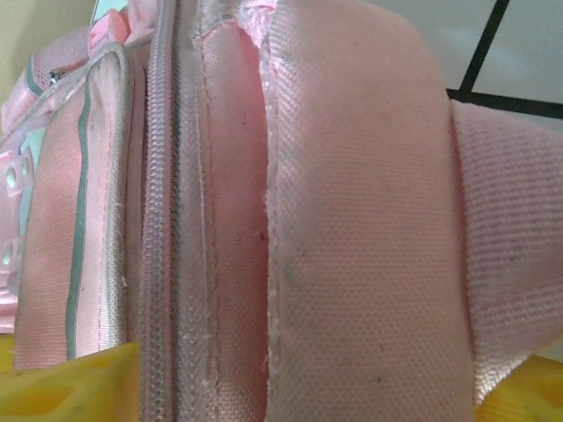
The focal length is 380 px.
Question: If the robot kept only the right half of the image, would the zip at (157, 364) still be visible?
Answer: no

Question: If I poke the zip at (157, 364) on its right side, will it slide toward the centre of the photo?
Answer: no

